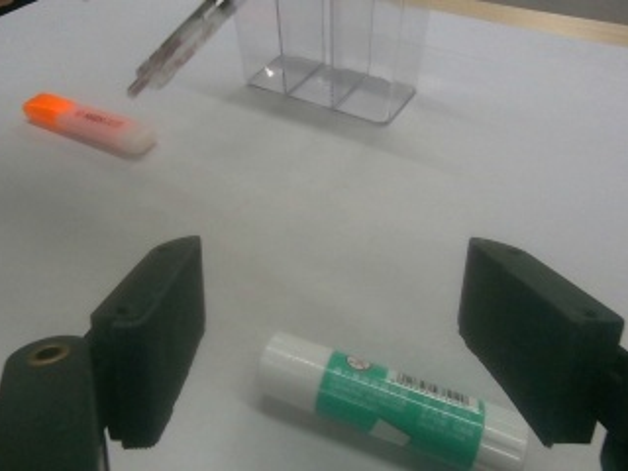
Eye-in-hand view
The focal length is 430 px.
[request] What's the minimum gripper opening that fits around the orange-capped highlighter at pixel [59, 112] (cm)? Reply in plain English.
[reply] The estimated width of the orange-capped highlighter at pixel [59, 112] is 2.4cm.
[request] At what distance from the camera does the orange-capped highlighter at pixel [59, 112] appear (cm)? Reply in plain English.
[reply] The orange-capped highlighter at pixel [59, 112] sits 31.5cm from the camera.
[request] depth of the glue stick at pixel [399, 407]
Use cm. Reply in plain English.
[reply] The glue stick at pixel [399, 407] has a depth from the camera of 14.8cm.
